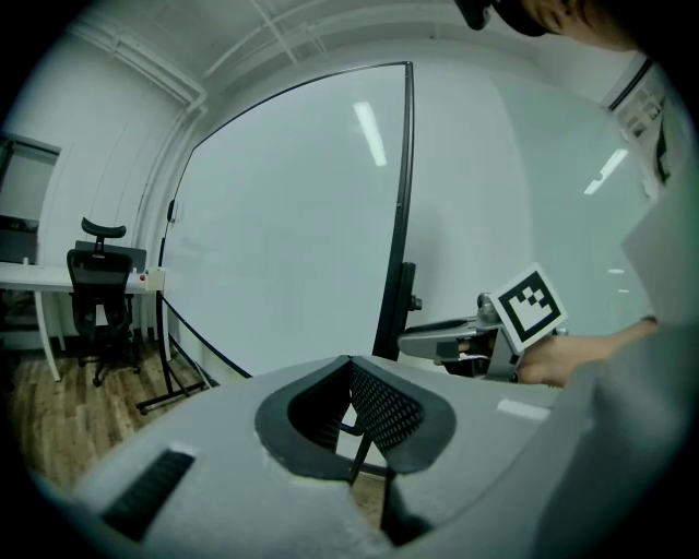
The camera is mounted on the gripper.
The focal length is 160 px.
### What is the depth value of the surface at (452, 331)?
A) 183 mm
B) 283 mm
A

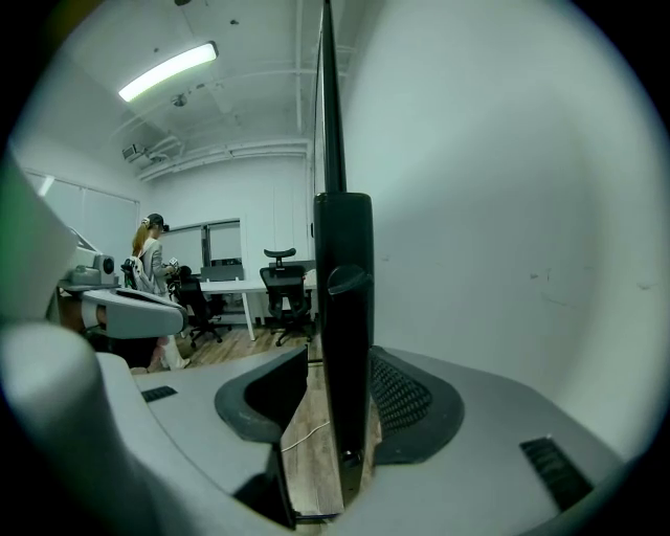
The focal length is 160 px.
### What is the depth value of the surface at (240, 157)?
A) 2089 mm
B) 1035 mm
A

